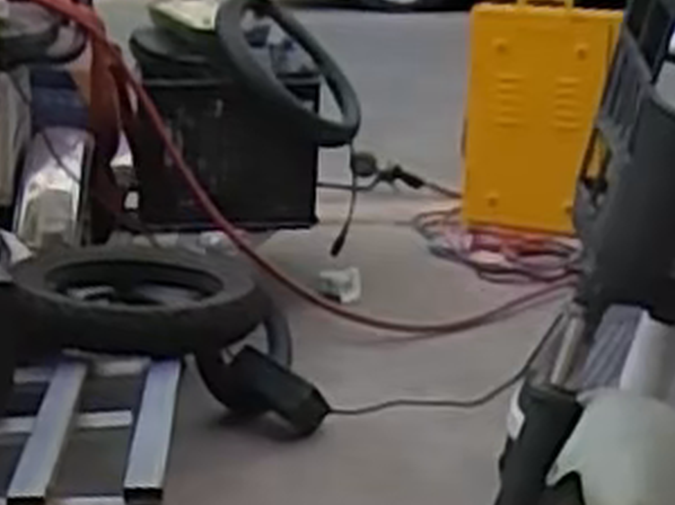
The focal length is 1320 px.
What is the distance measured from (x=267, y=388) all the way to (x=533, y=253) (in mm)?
1093

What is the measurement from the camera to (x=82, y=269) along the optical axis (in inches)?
80.72

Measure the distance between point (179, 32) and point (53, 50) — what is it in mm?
301

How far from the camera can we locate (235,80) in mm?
2318

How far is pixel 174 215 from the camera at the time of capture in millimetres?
2505

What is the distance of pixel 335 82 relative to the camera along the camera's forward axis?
2474 millimetres

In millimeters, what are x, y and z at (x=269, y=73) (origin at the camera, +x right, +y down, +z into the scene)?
(-123, -320, 2370)

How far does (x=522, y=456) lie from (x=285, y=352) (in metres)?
0.957

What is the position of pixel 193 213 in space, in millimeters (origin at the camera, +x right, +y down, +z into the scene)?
(-270, -73, 2455)

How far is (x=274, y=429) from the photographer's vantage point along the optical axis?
2003 millimetres

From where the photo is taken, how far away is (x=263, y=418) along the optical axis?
200.9 centimetres

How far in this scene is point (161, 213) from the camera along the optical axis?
2.554 m

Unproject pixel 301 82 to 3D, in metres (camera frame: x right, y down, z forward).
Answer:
(-0.069, -0.313, 2.448)

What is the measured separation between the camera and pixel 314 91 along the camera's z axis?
96.99 inches

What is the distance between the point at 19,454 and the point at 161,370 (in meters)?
0.224

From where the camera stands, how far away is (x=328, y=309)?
2.455 meters
